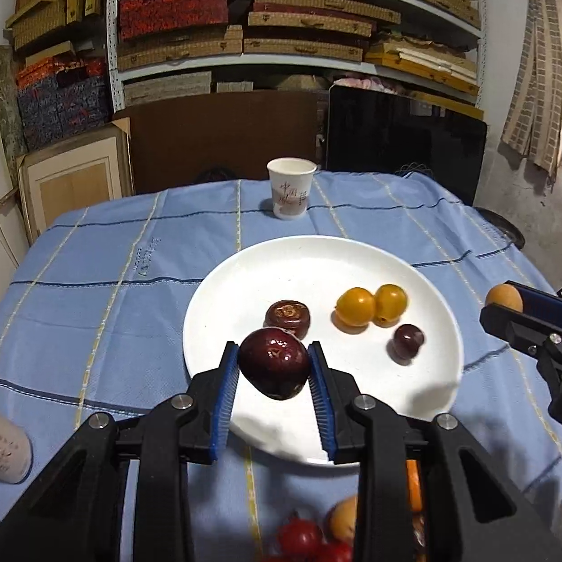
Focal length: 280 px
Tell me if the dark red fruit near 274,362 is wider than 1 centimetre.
yes
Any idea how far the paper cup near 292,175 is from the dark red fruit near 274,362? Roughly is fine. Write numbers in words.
thirty-three centimetres
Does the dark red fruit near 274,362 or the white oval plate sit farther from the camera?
the white oval plate
